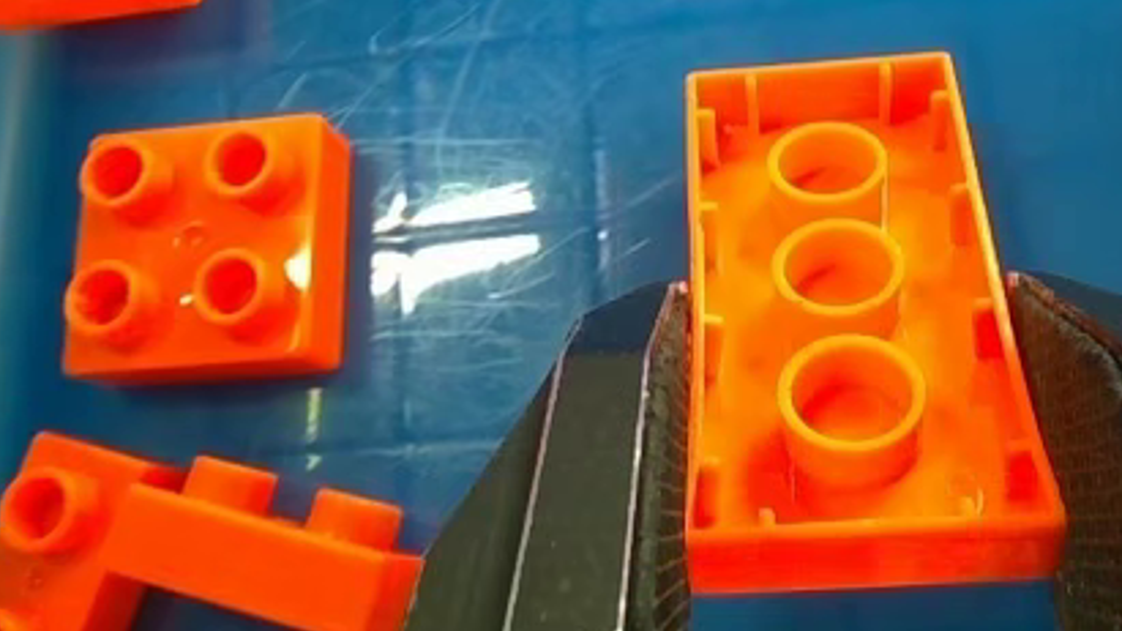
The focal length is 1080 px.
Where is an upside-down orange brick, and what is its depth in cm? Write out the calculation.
Location: (858, 323)
Edges: (690, 329), (1009, 315)
Size in pixels = √((1009 - 690)² + (329 - 315)²) = 319 px
Real size ≈ 2.9 cm
Distance = focal length × real size / size in pixels = 1080 × 2.9 / 319 = 9.8 cm
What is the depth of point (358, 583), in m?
0.109
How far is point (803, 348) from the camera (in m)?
0.096
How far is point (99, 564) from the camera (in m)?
0.117
